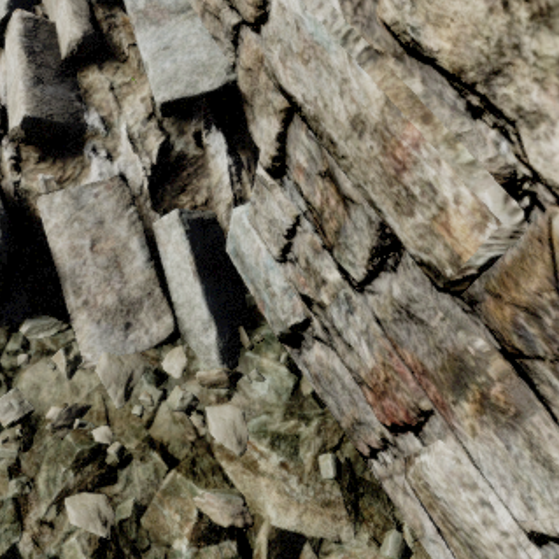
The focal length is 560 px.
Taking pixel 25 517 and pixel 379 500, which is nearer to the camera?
pixel 25 517

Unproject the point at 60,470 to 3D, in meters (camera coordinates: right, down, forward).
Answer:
(-0.72, 0.62, 1.79)

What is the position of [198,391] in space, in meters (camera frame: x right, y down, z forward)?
(-0.30, 0.40, 2.04)

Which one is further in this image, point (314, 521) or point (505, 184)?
point (314, 521)

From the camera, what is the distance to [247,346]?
216 cm

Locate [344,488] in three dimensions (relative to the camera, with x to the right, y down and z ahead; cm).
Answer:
(18, 65, 192)

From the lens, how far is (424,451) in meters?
1.57

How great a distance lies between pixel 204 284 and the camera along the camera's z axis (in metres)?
2.13

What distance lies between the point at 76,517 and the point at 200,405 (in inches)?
21.4

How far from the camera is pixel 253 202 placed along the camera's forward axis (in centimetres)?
188

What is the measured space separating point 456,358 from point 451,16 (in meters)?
0.69

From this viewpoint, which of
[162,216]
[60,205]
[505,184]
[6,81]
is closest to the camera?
[505,184]

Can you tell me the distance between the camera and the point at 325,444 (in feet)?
6.54

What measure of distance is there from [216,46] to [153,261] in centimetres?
98

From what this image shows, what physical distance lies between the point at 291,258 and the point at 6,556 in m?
1.24

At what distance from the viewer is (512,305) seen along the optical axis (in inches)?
42.0

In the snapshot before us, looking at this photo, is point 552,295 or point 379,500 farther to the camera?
point 379,500

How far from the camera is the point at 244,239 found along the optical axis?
200 centimetres

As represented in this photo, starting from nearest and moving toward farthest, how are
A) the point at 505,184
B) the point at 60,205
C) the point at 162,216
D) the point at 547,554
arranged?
the point at 505,184 → the point at 547,554 → the point at 60,205 → the point at 162,216

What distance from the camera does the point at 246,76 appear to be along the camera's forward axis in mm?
2249

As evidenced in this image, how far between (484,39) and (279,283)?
3.78 ft

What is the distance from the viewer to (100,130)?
7.70 feet

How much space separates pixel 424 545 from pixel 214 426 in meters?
0.70
